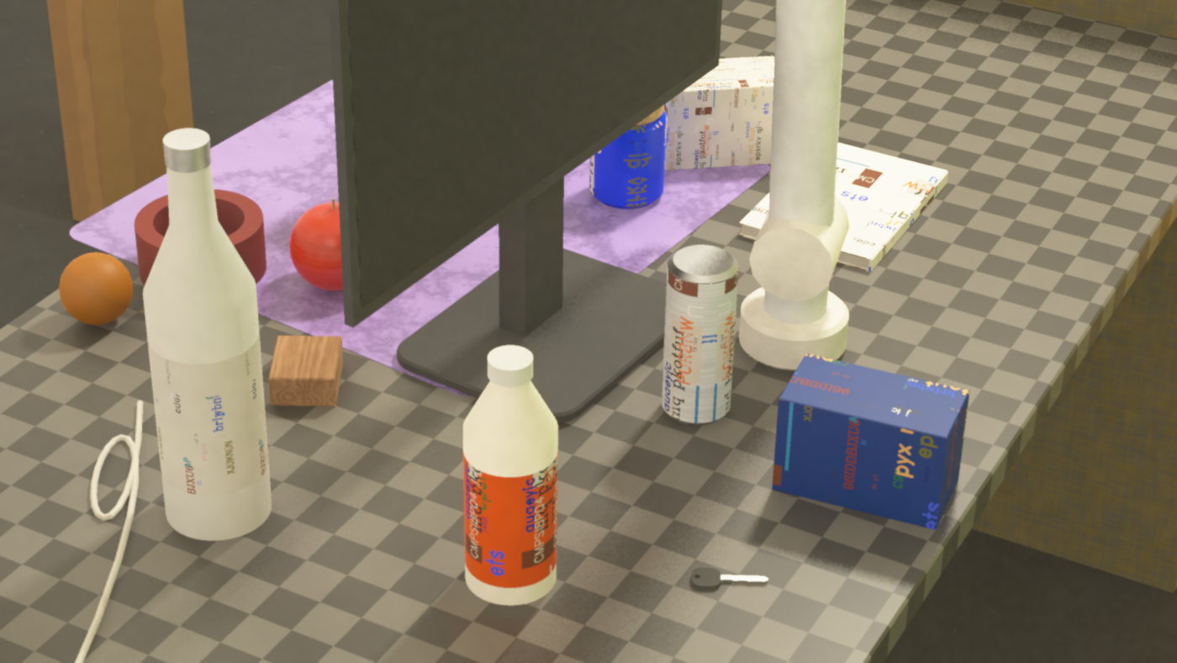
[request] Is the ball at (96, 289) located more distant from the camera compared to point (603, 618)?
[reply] yes
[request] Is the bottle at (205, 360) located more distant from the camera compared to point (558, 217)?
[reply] no
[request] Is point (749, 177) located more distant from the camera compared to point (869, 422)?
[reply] yes
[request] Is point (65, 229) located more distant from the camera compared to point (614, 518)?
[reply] yes
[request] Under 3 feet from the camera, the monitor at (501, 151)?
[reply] no
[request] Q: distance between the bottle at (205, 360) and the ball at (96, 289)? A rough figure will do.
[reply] 1 foot
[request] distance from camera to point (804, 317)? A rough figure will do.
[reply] 6 feet
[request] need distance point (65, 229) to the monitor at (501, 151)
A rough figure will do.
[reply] 6 feet
